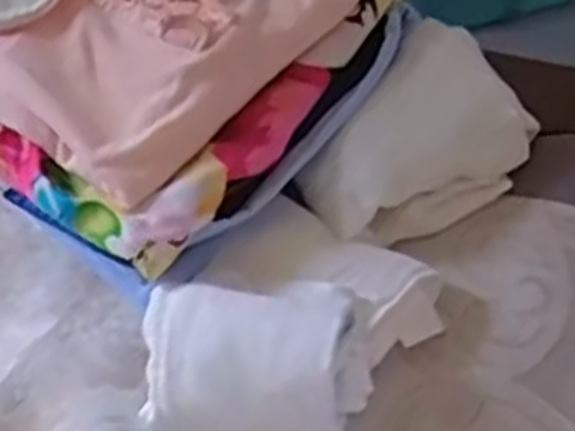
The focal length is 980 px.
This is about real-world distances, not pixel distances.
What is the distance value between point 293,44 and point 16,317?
0.202 m

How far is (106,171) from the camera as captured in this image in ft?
1.530

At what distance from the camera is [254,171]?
1.564 feet

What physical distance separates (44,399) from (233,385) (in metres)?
0.106

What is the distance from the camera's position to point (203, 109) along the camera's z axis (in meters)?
0.475

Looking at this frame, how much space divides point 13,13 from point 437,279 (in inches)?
10.12

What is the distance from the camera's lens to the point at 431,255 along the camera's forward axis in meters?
0.475

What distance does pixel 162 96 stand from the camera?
48.1 centimetres

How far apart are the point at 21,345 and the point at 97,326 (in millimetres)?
38

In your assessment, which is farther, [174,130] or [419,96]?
[419,96]

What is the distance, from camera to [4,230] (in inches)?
21.84

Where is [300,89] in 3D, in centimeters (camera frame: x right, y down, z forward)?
(0.7, -6.4, 49.1)

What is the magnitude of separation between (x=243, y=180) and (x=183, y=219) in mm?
39

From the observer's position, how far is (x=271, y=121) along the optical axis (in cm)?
48.9

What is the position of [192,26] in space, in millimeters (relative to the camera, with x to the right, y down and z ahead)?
(-47, -94, 482)

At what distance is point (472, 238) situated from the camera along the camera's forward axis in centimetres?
48.1

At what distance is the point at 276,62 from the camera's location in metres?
0.490

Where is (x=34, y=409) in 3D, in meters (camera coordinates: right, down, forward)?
(-0.119, 0.091, 0.476)
